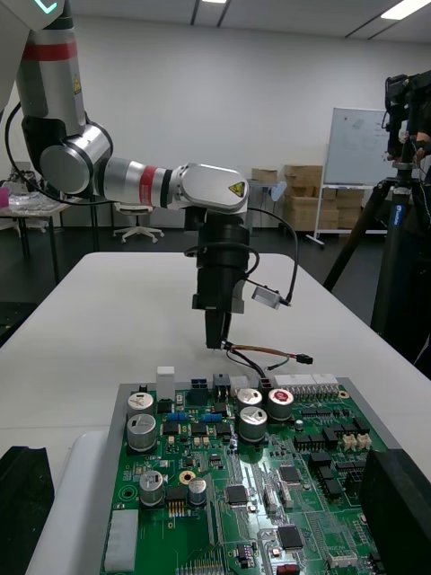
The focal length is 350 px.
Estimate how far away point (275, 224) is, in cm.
565.1
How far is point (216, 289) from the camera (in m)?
0.543
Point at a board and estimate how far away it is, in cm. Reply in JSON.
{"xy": [213, 537], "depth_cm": 17.1}
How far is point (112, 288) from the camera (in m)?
0.908
